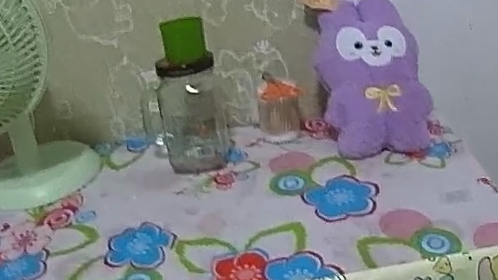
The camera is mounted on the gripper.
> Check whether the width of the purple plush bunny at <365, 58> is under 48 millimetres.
No.
